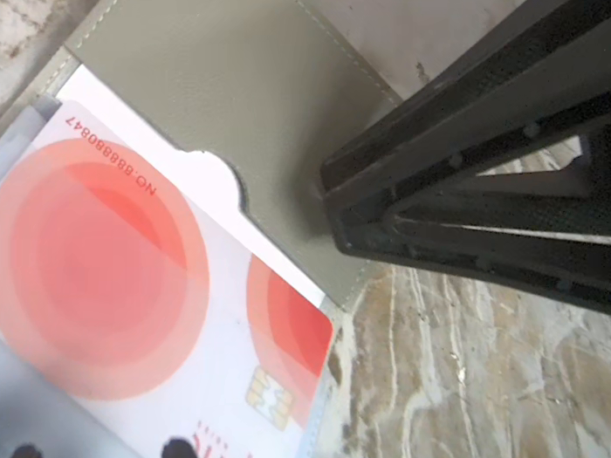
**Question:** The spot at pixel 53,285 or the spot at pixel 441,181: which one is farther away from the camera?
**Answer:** spot at pixel 441,181

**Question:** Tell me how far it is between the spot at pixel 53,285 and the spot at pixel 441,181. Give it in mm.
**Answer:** 89

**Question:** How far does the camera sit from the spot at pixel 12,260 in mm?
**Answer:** 112

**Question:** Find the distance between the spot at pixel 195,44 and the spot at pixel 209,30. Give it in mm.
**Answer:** 6

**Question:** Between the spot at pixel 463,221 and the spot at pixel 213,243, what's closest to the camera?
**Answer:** spot at pixel 213,243

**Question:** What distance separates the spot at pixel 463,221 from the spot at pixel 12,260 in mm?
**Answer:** 115

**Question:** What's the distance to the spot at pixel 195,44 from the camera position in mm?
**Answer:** 156

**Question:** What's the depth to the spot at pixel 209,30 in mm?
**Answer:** 159

